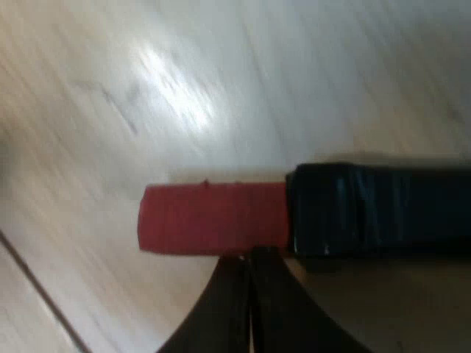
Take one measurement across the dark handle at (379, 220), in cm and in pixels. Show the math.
Physical span: about 2.1 cm
Endpoints: (379, 167), (379, 255)
Apparent span = 255 - 167 = 88 px
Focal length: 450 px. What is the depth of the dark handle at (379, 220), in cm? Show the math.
Distance = focal length * physical span / apparent span = 450 * 2.1 / 88 = 10.7 cm
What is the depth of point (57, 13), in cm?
15.8
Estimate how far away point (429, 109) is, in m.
0.124
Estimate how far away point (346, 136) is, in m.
0.132
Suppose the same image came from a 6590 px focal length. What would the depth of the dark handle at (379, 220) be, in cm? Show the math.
Distance = focal length * physical span / apparent span = 6590 * 2.1 / 88 = 157.3 cm
